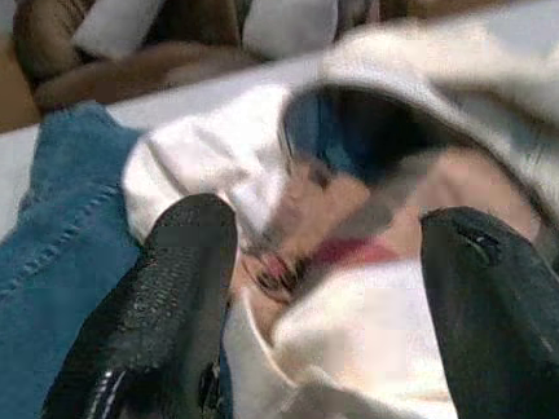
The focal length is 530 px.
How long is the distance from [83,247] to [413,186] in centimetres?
17.6

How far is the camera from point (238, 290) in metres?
0.179

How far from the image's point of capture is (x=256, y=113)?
0.313 meters

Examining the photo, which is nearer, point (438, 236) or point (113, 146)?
point (438, 236)

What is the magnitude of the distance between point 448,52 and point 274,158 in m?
0.216

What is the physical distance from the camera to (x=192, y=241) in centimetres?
8.2

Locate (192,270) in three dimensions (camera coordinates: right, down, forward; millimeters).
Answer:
(-12, 9, 74)

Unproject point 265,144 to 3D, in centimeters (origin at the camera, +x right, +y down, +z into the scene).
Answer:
(-0.7, -3.5, 28.7)

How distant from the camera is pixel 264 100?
0.323 meters

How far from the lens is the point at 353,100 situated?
0.837 ft

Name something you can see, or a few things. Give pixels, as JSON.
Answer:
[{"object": "brown armchair", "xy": [202, 1]}]

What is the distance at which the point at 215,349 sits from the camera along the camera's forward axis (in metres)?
0.084

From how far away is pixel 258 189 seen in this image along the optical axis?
0.256 metres

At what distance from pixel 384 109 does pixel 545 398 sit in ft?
0.652

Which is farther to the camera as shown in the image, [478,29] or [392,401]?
[478,29]

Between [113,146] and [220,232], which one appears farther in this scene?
[113,146]

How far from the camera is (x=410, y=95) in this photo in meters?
0.223

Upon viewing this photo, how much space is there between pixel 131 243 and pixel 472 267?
0.219m
